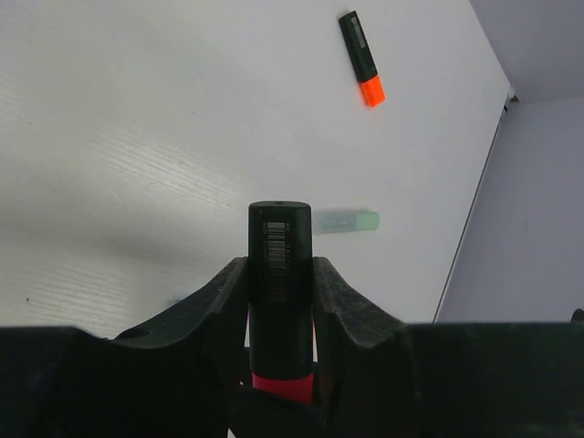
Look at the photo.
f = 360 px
### Estimate how far from the lens the point at [544, 187] is. Answer in a sentence.
The point at [544, 187] appears at a camera distance of 65.1 cm.

### Quick check: how far is the point at [408, 280] from the point at [218, 255]? Answer in a sentence.
The actual distance between the point at [408, 280] and the point at [218, 255] is close to 33.7 cm.

### Which one's nearer, the point at [204, 88] or the point at [332, 133]? Answer in a sentence.
Looking at the point at [204, 88] and the point at [332, 133], the camera sits closer to the point at [204, 88].

### Is the separation between the point at [218, 255] and the camera under 70 cm? (Y/N)
Y

